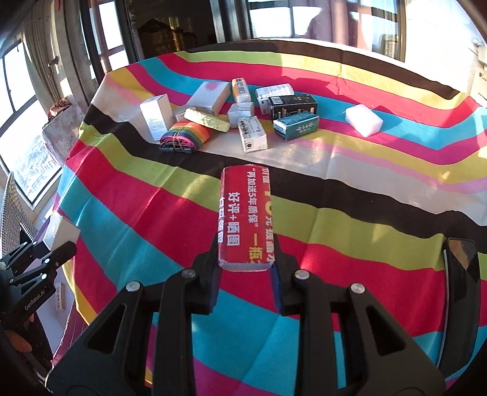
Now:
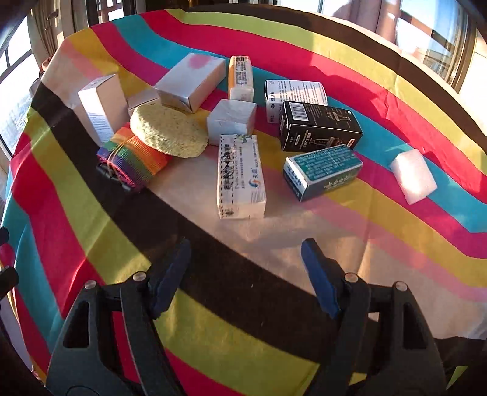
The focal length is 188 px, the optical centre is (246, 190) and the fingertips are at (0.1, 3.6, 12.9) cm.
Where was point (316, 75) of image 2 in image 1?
[287, 80]
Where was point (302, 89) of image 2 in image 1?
[277, 89]
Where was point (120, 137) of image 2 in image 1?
[177, 126]
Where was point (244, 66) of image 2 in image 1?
[242, 83]
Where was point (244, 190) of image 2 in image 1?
[254, 133]
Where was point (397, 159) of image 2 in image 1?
[346, 112]
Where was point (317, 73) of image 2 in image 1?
[287, 79]
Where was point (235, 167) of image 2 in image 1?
[248, 127]
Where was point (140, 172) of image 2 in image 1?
[196, 139]
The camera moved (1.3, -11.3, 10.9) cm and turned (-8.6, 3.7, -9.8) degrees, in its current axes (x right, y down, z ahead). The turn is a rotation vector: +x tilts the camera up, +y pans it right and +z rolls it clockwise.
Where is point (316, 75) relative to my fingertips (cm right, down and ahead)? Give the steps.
In image 1: (287, 80)
Lens distortion: large, but it has little effect on this depth
Without the rotation = (287, 80) rotated by (8.6, -3.7, 9.8) degrees = (300, 49)
Disparity in y = 49 - 75 = -26 px
Pixels from centre = 49 - 190 = -141 px
Depth = (focal length * move down - pixels from centre * move ahead) / disparity = (188 * (-11.3) - (-141) * 10.9) / (-26) = (-2124.4 - (-1536.9)) / (-26) = -587.5 / (-26) = 22.6 cm
Right of the camera ≈ 10.3 cm
Down from the camera ≈ -17.1 cm
From the fingertips = (right, down, depth) - fingertips = (10.3, -17.1, 22.6) - (0.1, 3.6, 12.9) = (10.2, -20.7, 9.7) cm
If I closed now, would that point be between the fingertips? no
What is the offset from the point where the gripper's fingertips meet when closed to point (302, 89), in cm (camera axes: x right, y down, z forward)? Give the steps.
In image 1: (277, 89)
Lens distortion: too large to triangulate
Depth ≈ 18.0 cm
Right of the camera ≈ 6.2 cm
Down from the camera ≈ -11.2 cm
From the fingertips = (right, down, depth) - fingertips = (6.2, -11.2, 18.0) - (0.1, 3.6, 12.9) = (6.1, -14.8, 5.1) cm
If I closed now, would that point be between the fingertips? no
